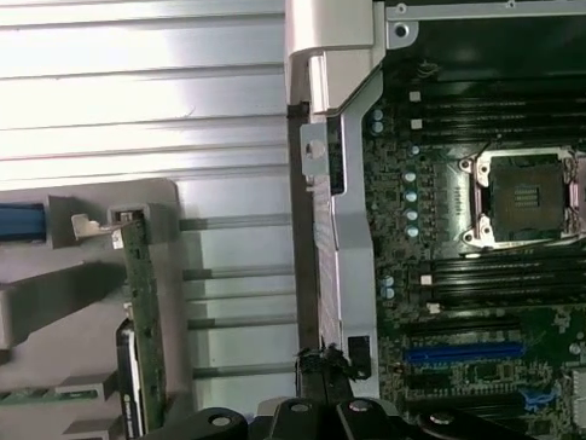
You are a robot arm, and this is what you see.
Please tell me the depth of the spot at pixel (210, 63) as seen from the camera.
Answer: 37.4 cm
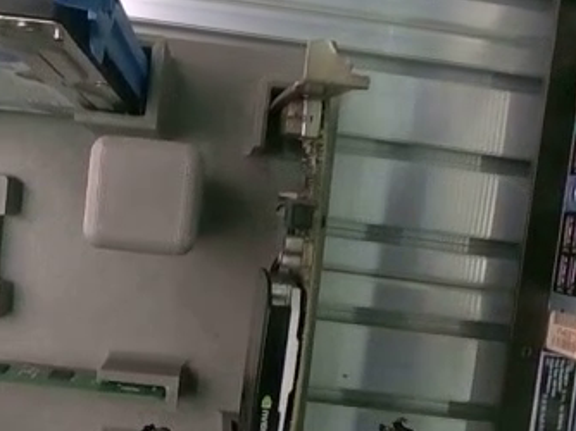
Please tell me the depth of the spot at pixel (304, 95) as seen from the camera.
Answer: 23.5 cm
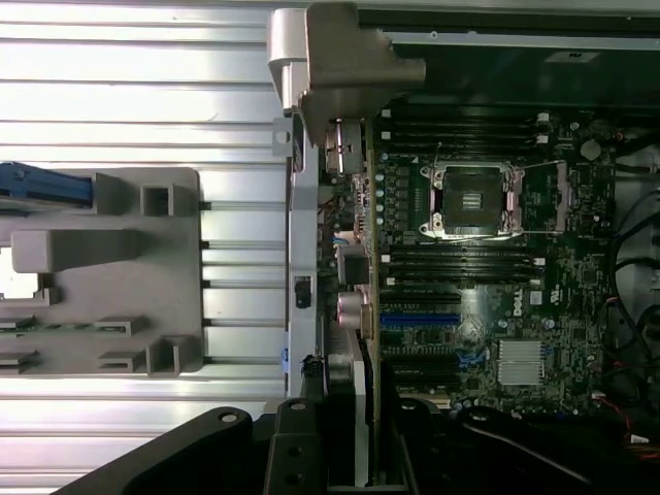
Please tell me the depth of the spot at pixel (570, 107) as seen from the camera.
Answer: 38.6 cm
